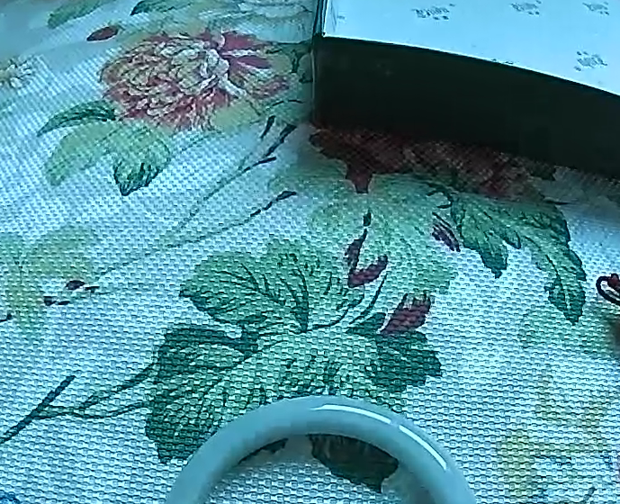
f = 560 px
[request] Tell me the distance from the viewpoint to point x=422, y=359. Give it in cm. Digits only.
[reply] 13.3
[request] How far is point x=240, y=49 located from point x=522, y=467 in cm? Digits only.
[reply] 17.8
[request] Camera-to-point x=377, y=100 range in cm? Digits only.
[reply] 17.1
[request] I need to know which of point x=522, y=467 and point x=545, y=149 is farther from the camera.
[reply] point x=545, y=149
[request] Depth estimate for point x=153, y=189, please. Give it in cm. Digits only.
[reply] 16.5
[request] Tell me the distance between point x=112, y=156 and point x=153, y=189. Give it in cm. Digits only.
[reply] 2.3
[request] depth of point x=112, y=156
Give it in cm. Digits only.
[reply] 17.4
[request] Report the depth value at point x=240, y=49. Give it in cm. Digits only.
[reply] 21.0
